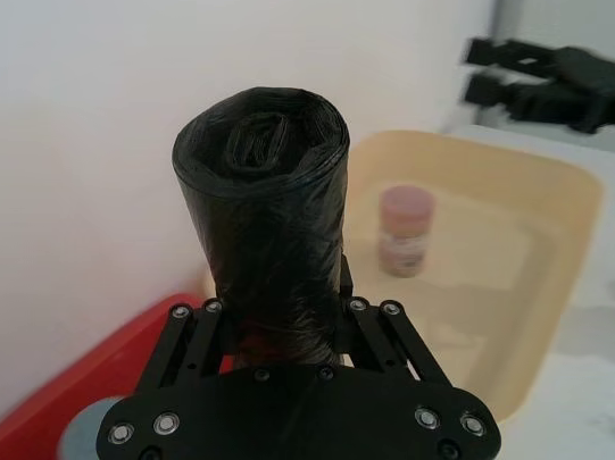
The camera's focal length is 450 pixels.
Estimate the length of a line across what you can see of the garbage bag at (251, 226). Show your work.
Real size ≈ 4.1 cm
Endpoints: (194, 226), (342, 226)
Apparent size = 342 - 194 = 148 px
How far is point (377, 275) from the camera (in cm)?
46.7
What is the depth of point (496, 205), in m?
0.531
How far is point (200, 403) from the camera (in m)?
0.111
